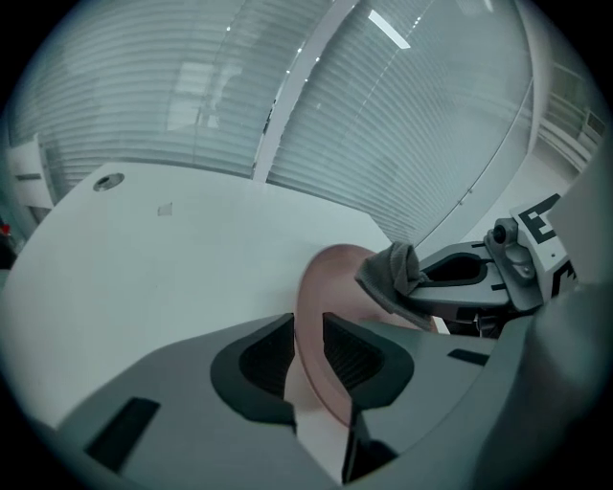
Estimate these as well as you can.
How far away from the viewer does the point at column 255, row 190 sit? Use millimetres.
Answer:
278 millimetres from the camera.
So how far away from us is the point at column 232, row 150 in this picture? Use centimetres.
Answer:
Estimated at 26.7 centimetres.
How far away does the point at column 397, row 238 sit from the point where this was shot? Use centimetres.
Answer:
Its depth is about 72.6 centimetres.
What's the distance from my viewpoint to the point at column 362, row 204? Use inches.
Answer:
Maybe 19.1 inches.
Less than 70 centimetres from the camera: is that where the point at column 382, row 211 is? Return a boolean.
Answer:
true
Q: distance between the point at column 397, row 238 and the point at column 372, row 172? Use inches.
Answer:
About 19.1 inches.
